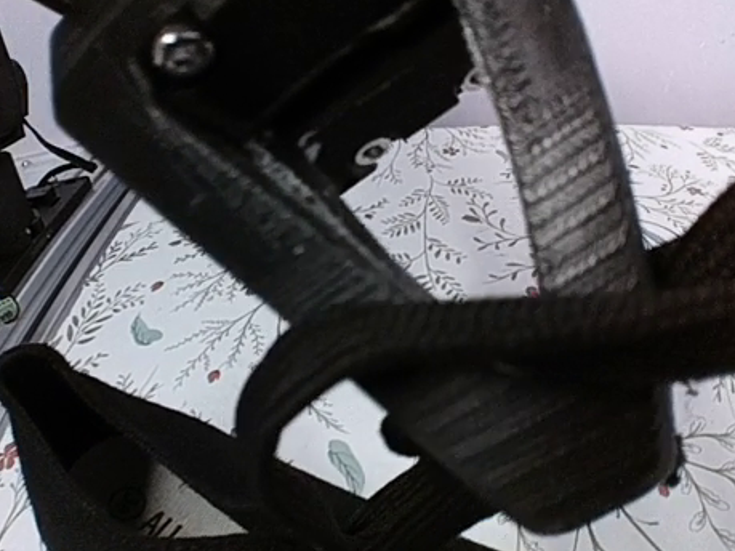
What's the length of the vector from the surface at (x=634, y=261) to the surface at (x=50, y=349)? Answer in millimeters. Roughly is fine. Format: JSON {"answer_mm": 150}
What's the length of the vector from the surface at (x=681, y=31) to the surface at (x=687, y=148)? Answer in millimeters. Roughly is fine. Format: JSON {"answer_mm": 163}
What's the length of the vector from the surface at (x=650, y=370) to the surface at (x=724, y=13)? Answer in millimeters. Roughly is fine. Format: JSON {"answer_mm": 596}
